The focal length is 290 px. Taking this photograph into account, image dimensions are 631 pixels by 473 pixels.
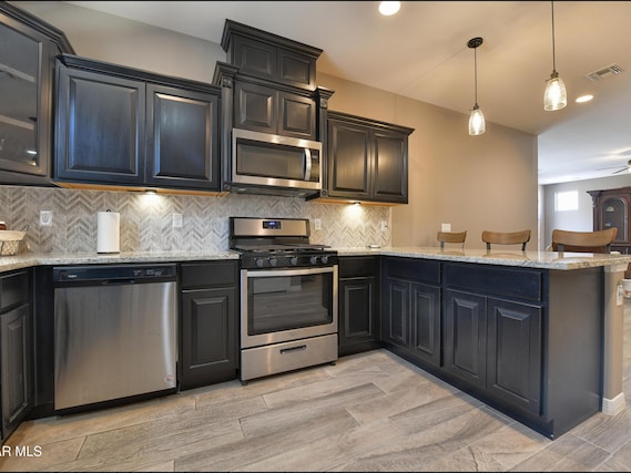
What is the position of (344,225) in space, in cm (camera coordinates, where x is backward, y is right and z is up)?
(-305, 31, 12)

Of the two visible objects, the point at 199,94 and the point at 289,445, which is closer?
the point at 289,445

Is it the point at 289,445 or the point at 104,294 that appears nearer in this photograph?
the point at 289,445

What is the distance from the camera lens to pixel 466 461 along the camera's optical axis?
1.31 metres

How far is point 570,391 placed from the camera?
1.51 metres

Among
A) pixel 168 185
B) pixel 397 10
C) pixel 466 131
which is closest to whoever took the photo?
pixel 397 10

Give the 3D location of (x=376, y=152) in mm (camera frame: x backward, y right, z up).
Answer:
(-2784, 590, 812)

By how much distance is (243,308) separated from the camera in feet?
6.70

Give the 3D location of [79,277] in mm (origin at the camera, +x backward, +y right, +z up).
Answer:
(-1650, -1325, -230)

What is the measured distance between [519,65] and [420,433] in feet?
9.84

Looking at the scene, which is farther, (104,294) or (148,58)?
(148,58)

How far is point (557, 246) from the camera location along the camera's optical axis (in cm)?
204

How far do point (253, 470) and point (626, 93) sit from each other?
3025 millimetres

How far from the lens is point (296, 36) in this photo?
2064mm

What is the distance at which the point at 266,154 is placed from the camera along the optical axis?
2256mm

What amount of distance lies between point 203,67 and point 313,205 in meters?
1.49

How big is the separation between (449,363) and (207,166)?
2189mm

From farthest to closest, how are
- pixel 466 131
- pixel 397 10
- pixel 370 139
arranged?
pixel 466 131
pixel 370 139
pixel 397 10

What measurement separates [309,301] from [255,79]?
176 cm

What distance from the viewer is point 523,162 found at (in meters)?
4.22

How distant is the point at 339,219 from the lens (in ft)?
9.93

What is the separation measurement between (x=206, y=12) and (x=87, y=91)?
0.89m

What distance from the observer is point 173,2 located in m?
1.45
